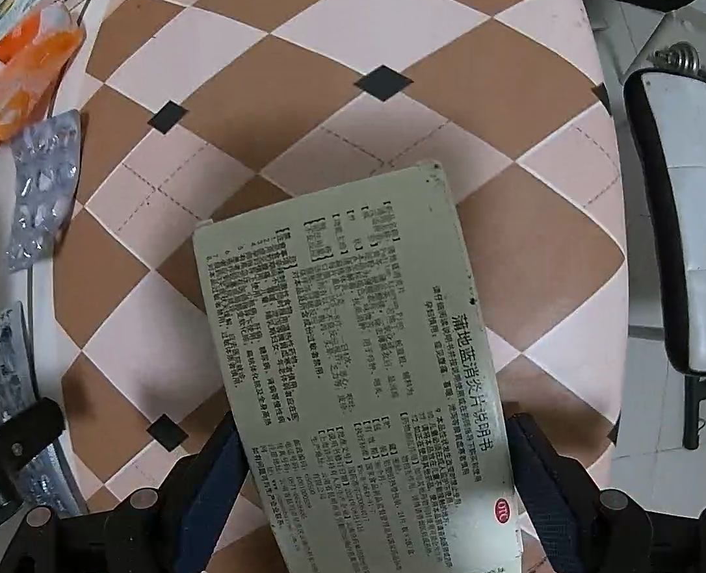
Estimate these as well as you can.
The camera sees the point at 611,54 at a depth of 772 millimeters.
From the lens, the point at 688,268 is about 354 millimeters away.
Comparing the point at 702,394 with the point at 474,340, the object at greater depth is the point at 702,394.
